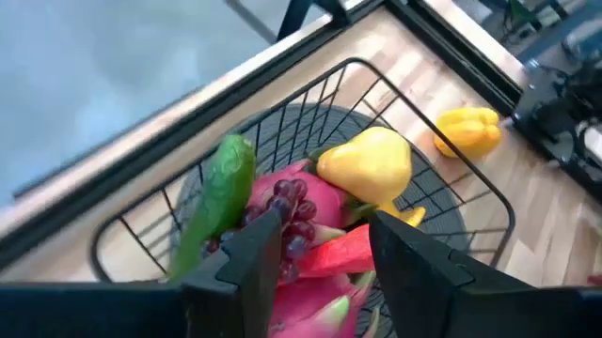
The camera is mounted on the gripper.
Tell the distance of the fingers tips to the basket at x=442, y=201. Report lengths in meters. 0.371
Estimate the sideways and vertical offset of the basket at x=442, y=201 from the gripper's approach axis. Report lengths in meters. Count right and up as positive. (0.186, -0.130)
